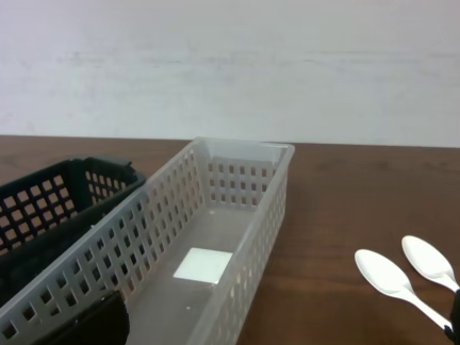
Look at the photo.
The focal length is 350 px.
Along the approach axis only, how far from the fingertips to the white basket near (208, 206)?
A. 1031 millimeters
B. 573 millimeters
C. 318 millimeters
C

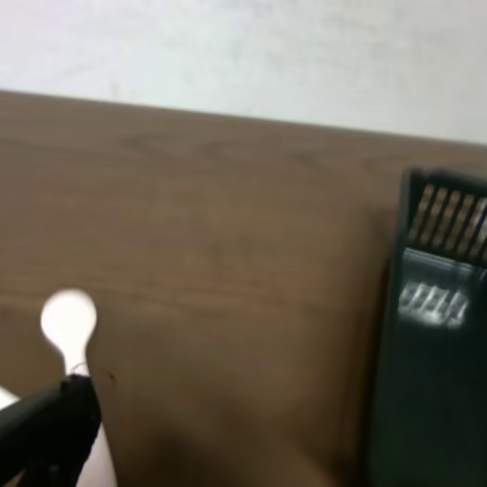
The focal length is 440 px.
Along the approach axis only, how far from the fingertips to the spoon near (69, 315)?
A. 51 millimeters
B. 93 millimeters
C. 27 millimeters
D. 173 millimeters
D

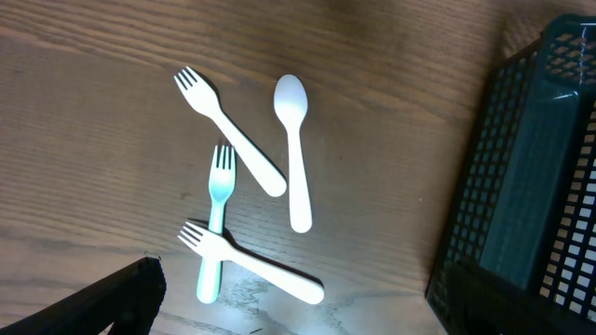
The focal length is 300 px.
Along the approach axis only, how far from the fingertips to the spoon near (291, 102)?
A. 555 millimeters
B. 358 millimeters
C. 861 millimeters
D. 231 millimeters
D

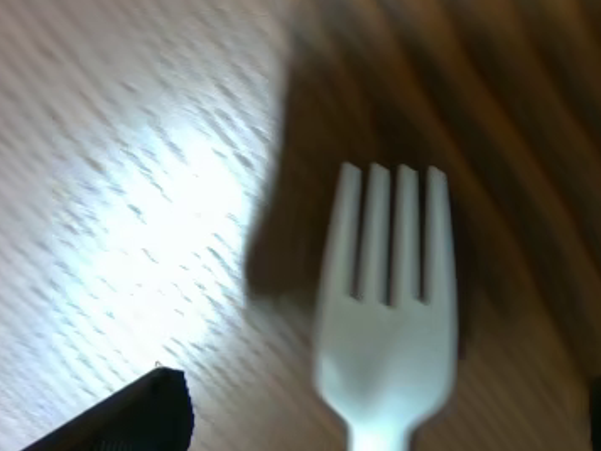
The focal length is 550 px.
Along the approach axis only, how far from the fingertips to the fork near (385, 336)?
13 millimeters

